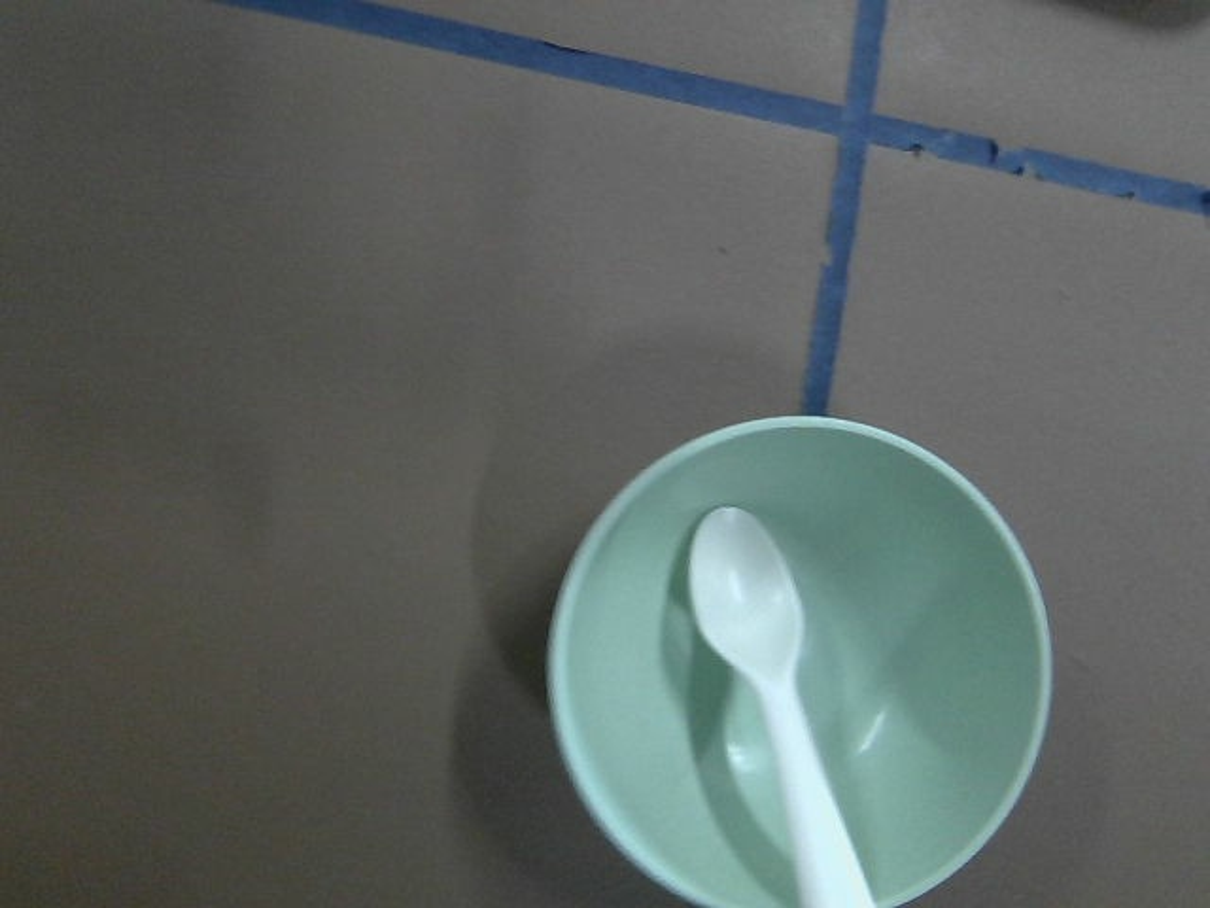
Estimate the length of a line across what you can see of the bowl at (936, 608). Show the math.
Real span ≈ 13.7 cm
Edge pixels: (549, 662), (1050, 662)
Span in the image = 1050 - 549 = 501 px
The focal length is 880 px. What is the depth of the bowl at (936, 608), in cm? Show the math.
Distance from the camera = focal length * real span / span in the image = 880 * 13.7 / 501 = 24.1 cm
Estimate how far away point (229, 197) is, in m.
0.269
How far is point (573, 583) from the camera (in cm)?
22.8
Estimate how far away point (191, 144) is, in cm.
26.7
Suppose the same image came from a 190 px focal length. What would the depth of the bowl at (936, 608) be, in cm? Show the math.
Distance from the camera = focal length * real span / span in the image = 190 * 13.7 / 501 = 5.2 cm
